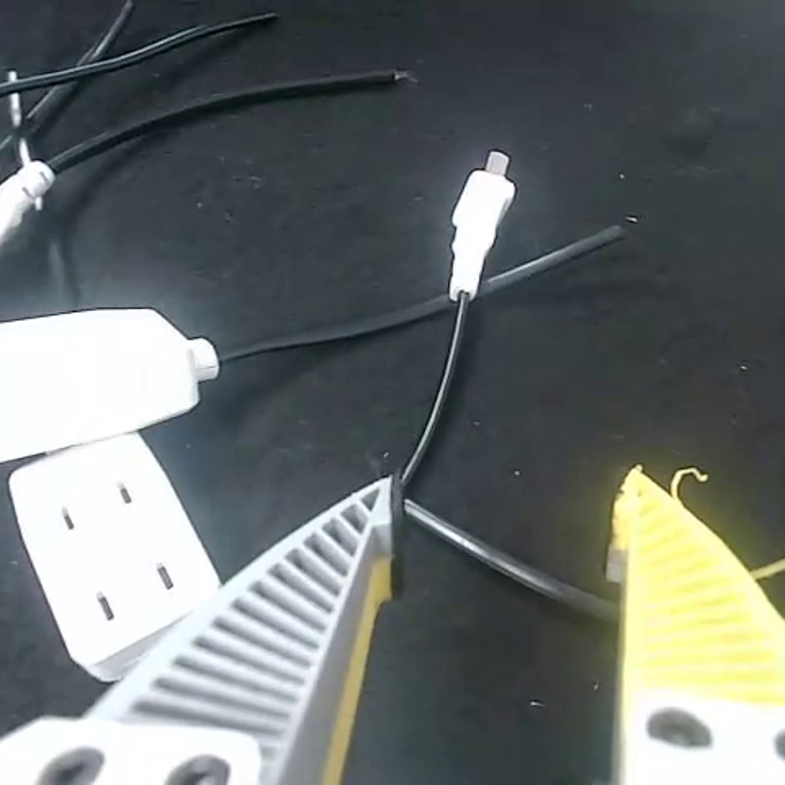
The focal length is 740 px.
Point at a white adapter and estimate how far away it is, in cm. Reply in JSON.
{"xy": [71, 385], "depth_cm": 15.6}
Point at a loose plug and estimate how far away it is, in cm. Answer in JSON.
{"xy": [483, 203], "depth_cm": 22.9}
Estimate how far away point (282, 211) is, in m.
0.23
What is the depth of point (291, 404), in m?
0.20
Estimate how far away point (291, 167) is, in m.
0.24
